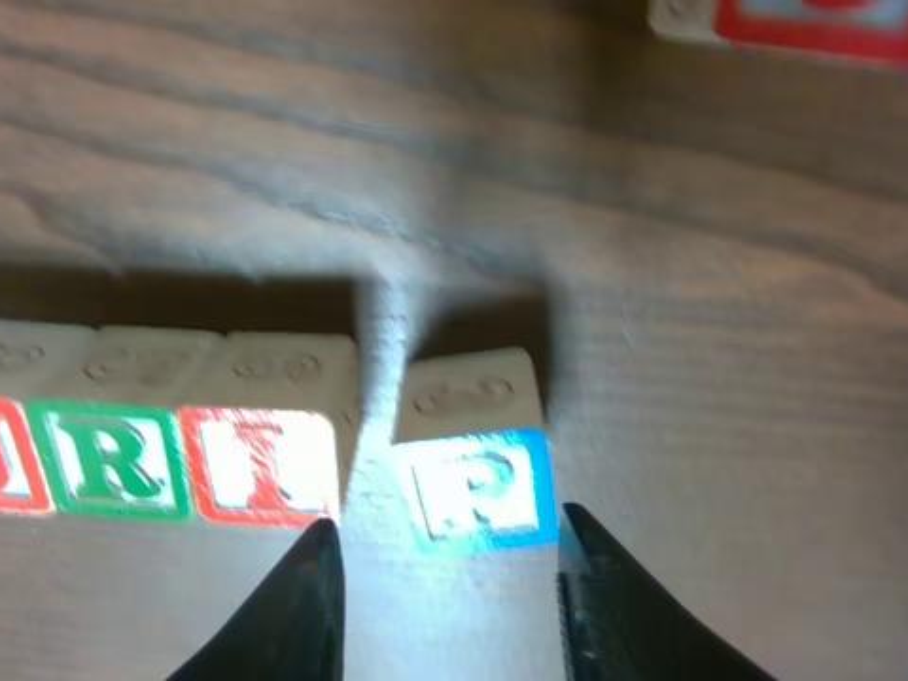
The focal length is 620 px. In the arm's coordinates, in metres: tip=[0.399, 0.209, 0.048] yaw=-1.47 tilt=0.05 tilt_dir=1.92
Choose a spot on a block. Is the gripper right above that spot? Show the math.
Block: pixel (470, 451)
Going straight down, the gripper lands at: (438, 460)
Offset right in the image ~ 0.005 m
Offset up in the image ~ 0.002 m
Image right, in the arm's axes = (cos(yaw), sin(yaw)) = (cos(-1.47), sin(-1.47)) = (0.101, -0.995)
Image up, in the arm's axes = (-sin(yaw), cos(yaw)) = (0.995, 0.101)
Move = offset right * image right + offset up * image up = 0.005 * (0.101, -0.995) + 0.002 * (0.995, 0.101) = (0.002, -0.005) m
Target = tip + move = (0.399, 0.209) + (0.002, -0.005) = (0.401, 0.204) m
Length of the move = sqrt(0.002**2 + (-0.005)**2) = 0.005 m
Lined up (within 0.02 m)? 0.005 < 0.02, so yes
